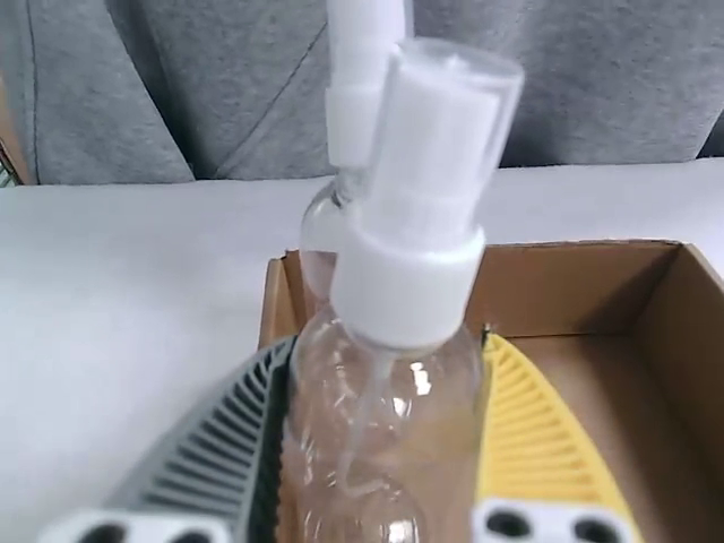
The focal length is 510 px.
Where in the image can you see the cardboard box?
(588, 289)

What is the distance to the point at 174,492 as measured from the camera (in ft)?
0.270

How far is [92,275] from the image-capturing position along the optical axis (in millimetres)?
338

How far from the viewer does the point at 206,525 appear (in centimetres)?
7.5

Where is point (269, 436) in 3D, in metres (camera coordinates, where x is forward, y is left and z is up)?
(0.101, 0.019, -0.032)

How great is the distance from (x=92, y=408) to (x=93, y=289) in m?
0.095

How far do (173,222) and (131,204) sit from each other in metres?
0.046

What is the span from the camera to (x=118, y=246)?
36.1 centimetres

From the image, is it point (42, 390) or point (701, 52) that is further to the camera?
point (701, 52)

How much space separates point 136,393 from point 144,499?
0.675 ft

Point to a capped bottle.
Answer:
(379,454)

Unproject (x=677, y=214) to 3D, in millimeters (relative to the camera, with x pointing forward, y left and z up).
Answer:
(404, -246, 47)

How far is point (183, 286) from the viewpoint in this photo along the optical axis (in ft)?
1.070

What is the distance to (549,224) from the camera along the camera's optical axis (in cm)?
40.2

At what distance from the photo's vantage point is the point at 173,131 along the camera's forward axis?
40.9 centimetres

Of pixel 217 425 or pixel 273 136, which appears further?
pixel 273 136

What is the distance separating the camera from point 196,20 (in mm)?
340

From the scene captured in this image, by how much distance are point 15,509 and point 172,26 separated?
29.5 centimetres

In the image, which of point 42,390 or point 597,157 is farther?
point 597,157
